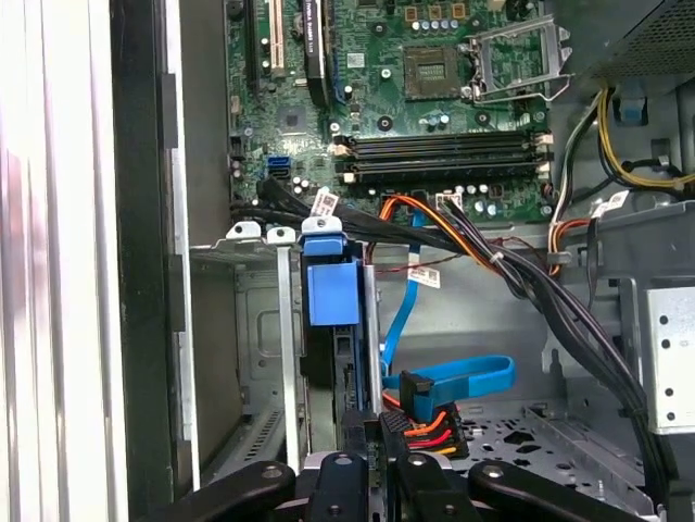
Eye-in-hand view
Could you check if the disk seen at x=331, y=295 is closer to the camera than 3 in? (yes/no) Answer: no
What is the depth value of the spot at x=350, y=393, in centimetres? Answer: 19.2 cm
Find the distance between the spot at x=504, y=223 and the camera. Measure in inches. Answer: 13.2 in
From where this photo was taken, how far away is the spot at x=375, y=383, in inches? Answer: 7.7 in
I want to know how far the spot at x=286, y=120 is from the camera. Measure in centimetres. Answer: 33.4 cm
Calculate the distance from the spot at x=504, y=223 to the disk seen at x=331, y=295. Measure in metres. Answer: 0.201 m
